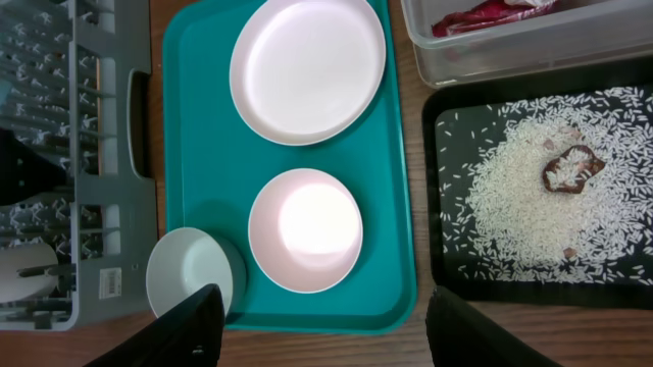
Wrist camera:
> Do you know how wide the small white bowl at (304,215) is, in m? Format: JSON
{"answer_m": 0.117}
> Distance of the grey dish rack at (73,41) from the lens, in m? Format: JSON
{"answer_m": 0.382}
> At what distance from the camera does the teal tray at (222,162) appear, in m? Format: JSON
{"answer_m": 0.416}
